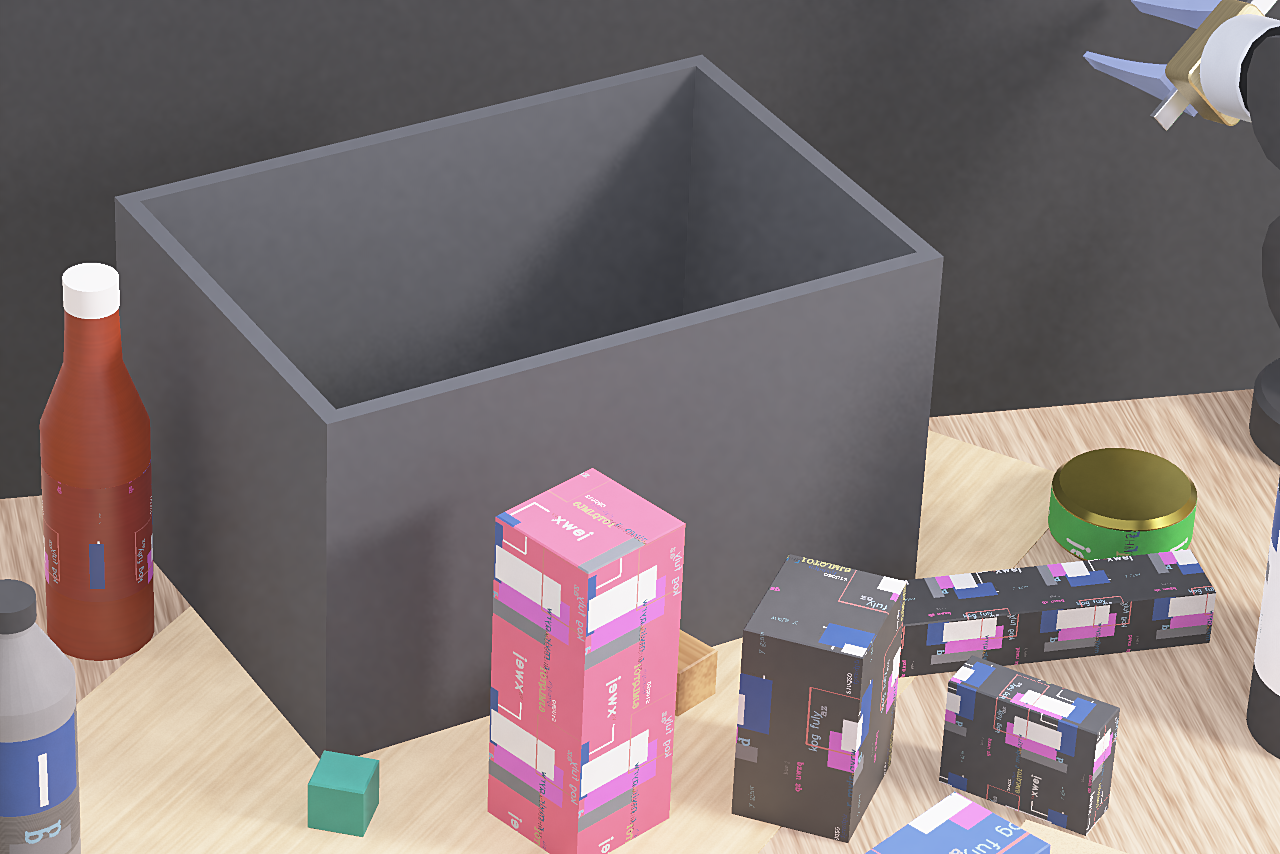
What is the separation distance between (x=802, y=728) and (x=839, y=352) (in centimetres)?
23.0

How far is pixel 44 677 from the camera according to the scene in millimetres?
2323

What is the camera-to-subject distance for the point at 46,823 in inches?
92.93

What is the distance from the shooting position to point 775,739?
2.423 meters

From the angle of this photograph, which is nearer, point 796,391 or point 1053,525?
point 796,391

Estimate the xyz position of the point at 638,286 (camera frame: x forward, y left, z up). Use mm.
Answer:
(2766, 1, 85)

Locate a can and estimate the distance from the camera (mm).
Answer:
[1121, 505], 2663 mm

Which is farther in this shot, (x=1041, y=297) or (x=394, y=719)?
(x=1041, y=297)

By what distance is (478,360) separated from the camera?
273.0 centimetres

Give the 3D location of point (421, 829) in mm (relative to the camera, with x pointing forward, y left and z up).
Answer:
(2438, 116, -214)

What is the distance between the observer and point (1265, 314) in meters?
3.156

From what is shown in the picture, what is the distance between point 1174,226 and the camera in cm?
309.9

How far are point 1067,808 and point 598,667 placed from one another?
0.928 ft

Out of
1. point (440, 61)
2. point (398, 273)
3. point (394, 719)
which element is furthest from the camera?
point (440, 61)

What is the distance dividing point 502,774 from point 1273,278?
0.613m

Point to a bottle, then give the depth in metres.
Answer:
(96, 483), 2.491 metres

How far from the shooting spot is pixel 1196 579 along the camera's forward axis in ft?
8.529

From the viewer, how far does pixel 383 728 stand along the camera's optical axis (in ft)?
8.167

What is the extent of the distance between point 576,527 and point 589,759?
0.414 ft
